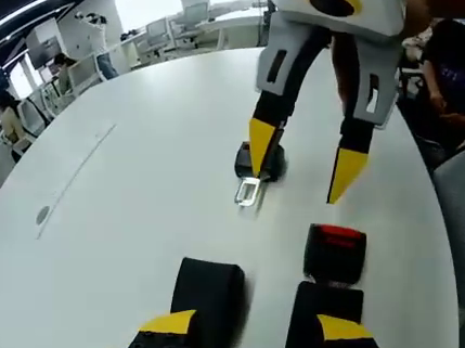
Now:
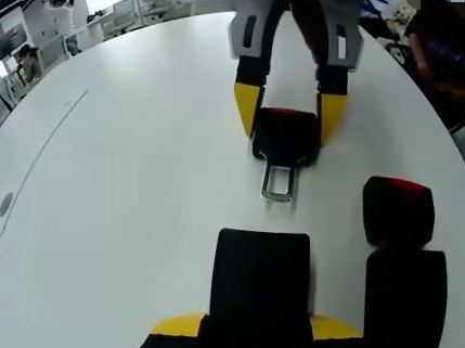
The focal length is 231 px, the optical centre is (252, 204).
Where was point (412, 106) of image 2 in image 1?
[393, 145]
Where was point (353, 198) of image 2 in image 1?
[305, 235]
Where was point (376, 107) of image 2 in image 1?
hidden
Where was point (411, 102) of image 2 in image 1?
[393, 140]
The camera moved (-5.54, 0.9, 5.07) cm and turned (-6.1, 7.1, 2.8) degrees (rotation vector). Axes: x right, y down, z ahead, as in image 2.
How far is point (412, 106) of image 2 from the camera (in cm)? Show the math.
Match in image 1: (393, 145)
Lens distortion: too large to triangulate
Estimated depth ~ 23.5 cm
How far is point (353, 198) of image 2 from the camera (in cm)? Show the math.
Match in image 1: (305, 235)
Lens distortion: too large to triangulate
Estimated depth ~ 16.8 cm
